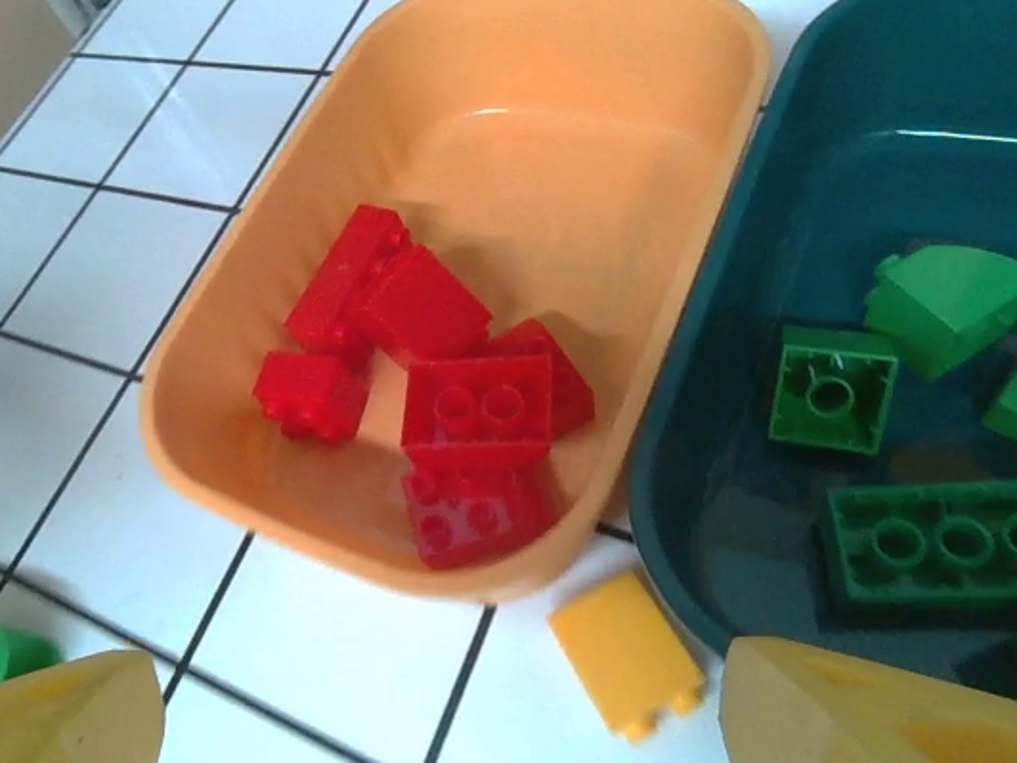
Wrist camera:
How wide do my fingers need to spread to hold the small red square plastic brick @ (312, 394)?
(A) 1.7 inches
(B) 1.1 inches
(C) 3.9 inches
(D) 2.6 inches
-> (A)
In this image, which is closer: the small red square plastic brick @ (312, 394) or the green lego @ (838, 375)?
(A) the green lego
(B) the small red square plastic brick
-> (A)
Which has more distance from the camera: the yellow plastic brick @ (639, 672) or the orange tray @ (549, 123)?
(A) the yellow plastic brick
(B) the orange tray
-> (B)
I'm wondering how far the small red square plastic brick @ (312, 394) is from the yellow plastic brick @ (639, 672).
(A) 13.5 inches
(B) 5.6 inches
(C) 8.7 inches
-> (B)
